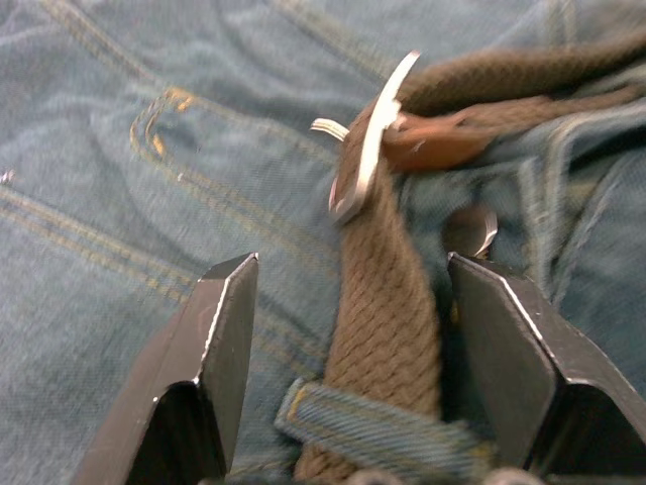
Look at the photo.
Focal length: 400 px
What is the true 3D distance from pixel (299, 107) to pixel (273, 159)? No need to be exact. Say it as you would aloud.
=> Thirty millimetres
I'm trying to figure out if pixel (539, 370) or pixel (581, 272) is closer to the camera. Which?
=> Pixel (539, 370)
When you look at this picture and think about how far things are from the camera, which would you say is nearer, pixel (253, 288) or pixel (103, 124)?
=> Pixel (253, 288)
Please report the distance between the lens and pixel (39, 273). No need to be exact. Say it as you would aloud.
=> One hundred thirty millimetres
